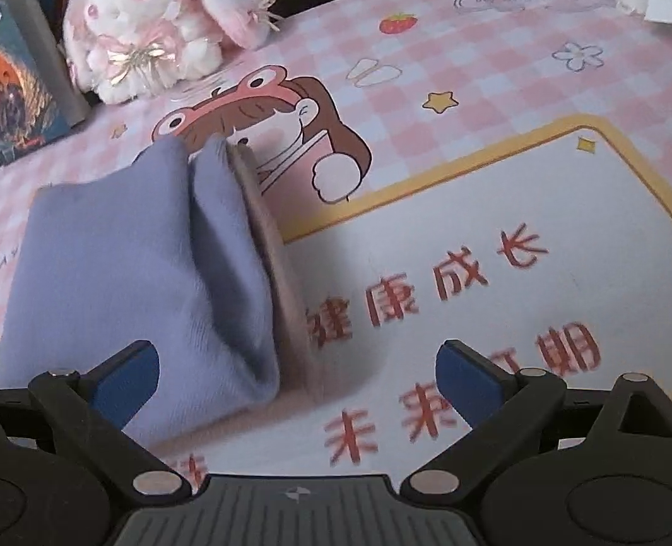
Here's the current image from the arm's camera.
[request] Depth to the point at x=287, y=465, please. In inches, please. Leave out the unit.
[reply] 8.1
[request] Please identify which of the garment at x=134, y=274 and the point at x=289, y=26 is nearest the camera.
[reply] garment at x=134, y=274
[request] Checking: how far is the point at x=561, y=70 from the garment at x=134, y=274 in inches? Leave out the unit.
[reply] 12.6
